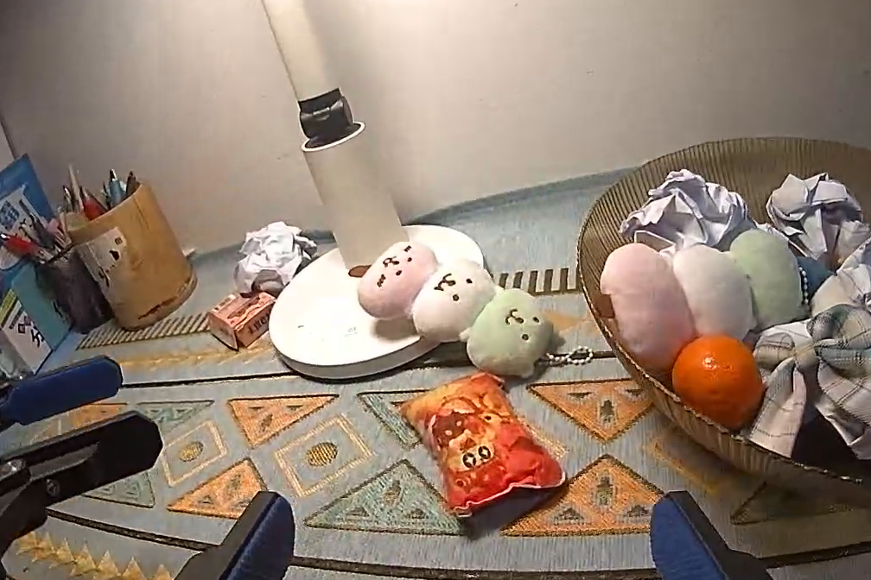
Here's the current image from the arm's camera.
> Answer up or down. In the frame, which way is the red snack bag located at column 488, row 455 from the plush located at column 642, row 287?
Down.
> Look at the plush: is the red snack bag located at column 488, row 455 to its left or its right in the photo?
Left.
